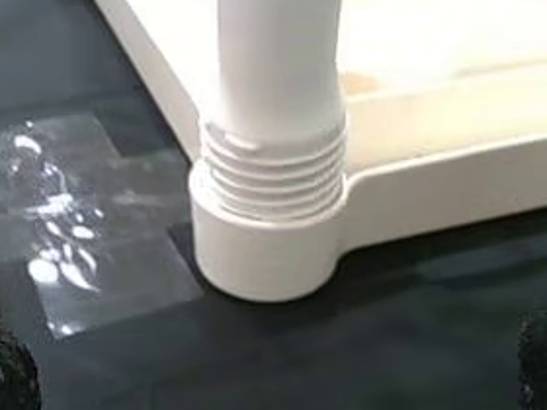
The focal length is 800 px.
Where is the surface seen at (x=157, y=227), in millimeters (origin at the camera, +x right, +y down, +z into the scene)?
(-43, 9, 293)

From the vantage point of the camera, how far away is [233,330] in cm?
24.8

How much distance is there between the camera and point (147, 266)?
0.274 metres

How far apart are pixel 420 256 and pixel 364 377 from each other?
61 mm

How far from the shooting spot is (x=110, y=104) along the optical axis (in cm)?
37.1

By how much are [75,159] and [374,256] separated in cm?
13.6

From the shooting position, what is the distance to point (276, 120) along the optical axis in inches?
9.12

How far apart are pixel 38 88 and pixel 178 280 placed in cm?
16.3

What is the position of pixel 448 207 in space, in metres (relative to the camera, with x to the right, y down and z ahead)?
(0.060, 0.002, 0.281)

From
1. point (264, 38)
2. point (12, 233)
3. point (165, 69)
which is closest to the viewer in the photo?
point (264, 38)

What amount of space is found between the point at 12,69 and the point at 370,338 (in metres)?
0.251

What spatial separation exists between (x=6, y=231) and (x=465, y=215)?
16.8cm

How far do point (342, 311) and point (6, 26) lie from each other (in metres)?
0.287

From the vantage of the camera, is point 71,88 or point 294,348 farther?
point 71,88

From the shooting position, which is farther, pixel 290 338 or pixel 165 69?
pixel 165 69

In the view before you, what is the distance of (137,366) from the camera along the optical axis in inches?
9.25

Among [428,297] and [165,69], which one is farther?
[165,69]

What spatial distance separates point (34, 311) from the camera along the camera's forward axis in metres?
0.256

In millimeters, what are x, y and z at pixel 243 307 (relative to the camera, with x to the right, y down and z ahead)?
(-10, 34, 256)

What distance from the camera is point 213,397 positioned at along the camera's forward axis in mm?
225

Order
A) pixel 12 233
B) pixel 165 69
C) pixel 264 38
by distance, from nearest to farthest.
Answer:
pixel 264 38 → pixel 12 233 → pixel 165 69

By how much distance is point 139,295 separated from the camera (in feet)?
0.856

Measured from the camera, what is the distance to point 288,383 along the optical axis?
22.9 centimetres
